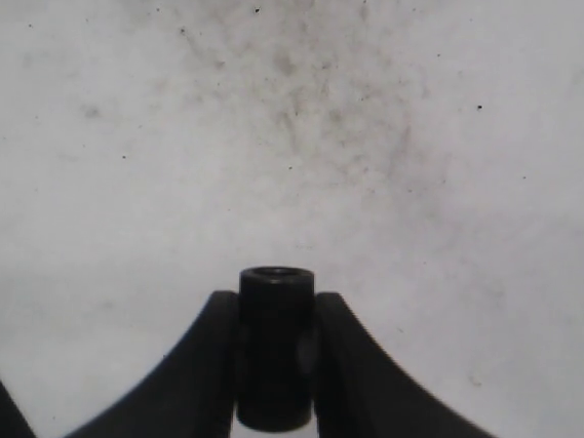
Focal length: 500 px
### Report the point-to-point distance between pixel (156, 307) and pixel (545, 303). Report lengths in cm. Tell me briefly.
Straight line: 27.9 cm.

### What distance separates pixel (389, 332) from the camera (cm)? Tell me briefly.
Roughly 35.1 cm.

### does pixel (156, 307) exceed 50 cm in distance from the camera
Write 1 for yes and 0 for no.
0

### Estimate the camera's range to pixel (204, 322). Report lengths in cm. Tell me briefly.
Around 9.9 cm.

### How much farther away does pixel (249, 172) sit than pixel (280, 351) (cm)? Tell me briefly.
That's about 22.8 cm.

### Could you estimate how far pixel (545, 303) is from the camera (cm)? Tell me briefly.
Close to 38.3 cm.

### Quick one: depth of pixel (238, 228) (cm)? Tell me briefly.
It's 33.1 cm away.

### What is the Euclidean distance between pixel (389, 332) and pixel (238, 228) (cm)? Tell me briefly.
Roughly 12.5 cm.

